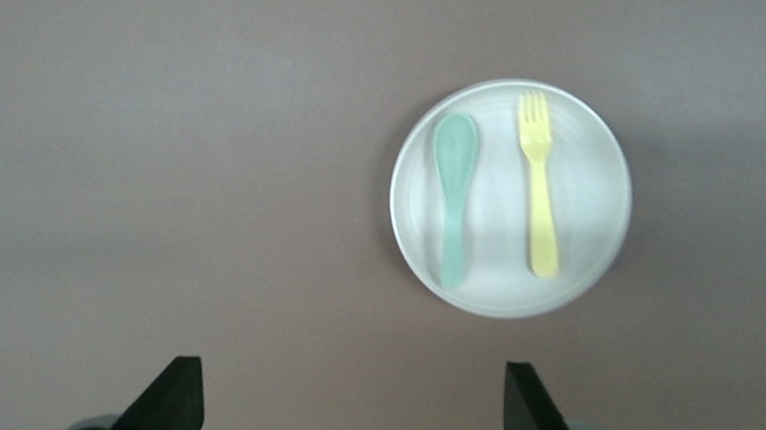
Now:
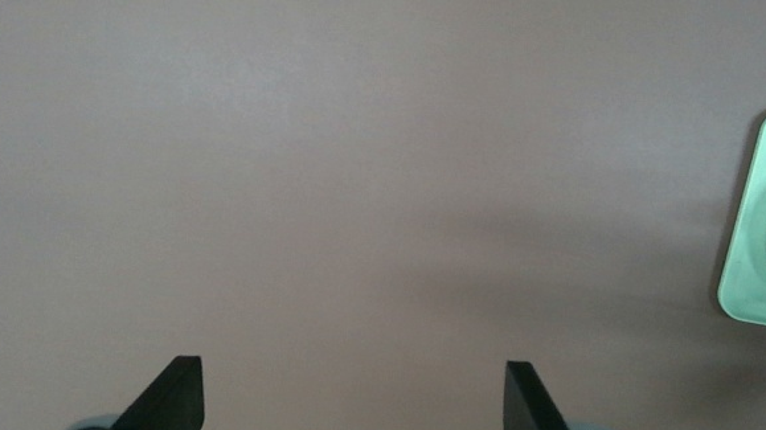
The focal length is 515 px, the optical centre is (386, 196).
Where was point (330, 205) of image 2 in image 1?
[306, 261]
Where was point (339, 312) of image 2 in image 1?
[343, 397]
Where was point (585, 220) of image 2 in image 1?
[658, 226]
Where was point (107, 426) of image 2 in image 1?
on the gripper
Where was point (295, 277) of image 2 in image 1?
[278, 360]
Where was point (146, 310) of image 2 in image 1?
hidden
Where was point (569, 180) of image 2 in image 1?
[629, 176]
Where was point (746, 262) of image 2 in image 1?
out of view
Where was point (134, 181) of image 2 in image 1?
[45, 270]
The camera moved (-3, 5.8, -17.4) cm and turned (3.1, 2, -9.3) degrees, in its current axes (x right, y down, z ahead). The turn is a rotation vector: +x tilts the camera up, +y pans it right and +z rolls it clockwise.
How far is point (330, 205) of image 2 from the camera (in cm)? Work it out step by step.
Same point in image 1: (306, 261)
Lens distortion: small
Without the rotation = (306, 261) rotated by (-3.1, -2, 9.3) degrees = (275, 274)
Parallax in y = 274 - 205 = 69 px
Pixels from centre = 274 - 196 = 78 px
Depth = (focal length * move down - pixels from centre * move ahead) / parallax = (515 * 5.8 - 78 * (-17.4)) / 69 = (2987 - (-1357.2)) / 69 = 4344.2 / 69 = 63.0 cm
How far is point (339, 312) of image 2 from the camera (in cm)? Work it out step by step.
Same point in image 1: (343, 397)
Lens distortion: small
Without the rotation = (343, 397) rotated by (-3.1, -2, 9.3) degrees = (289, 419)
Parallax in y = 419 - 312 = 107 px
Pixels from centre = 419 - 196 = 223 px
Depth = (focal length * move down - pixels from centre * move ahead) / parallax = (515 * 5.8 - 223 * (-17.4)) / 107 = (2987 - (-3880.2)) / 107 = 6867.2 / 107 = 64.2 cm
